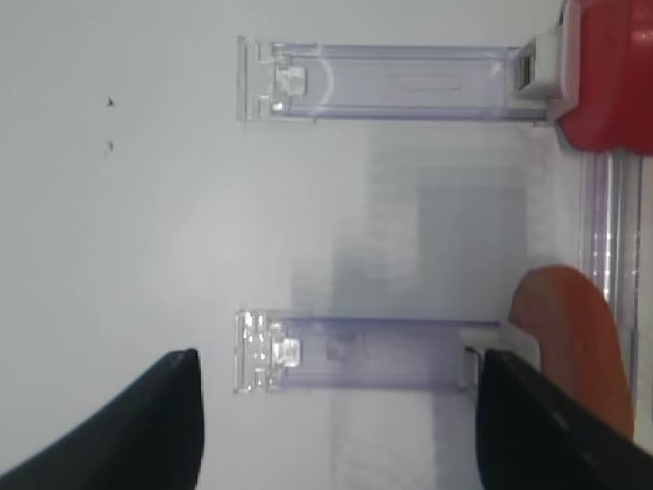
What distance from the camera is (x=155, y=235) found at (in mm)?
295

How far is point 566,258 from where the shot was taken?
294 mm

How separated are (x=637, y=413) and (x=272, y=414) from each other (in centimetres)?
17.5

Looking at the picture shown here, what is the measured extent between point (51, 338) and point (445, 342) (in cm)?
18.9

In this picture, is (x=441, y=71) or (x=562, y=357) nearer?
(x=562, y=357)

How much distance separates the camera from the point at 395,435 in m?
0.30

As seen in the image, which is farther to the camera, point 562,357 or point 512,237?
point 512,237

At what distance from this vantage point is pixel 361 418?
0.30 metres

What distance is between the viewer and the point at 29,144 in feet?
0.97

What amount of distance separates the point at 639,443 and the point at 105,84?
309 millimetres

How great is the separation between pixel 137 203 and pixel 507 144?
0.588ft

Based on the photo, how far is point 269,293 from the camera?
29.5 centimetres

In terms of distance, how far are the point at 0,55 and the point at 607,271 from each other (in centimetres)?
30.7

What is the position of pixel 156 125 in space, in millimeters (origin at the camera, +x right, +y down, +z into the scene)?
(-81, -57, 294)

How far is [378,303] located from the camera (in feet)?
0.97

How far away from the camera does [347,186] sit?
29.3 cm

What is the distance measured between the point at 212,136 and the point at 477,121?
127mm

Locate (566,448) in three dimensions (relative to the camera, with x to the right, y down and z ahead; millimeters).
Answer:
(32, 27, 81)

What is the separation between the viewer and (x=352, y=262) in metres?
0.29

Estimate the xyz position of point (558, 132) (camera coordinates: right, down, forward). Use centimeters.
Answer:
(11.1, -5.4, 29.0)

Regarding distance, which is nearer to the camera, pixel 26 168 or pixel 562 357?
pixel 562 357
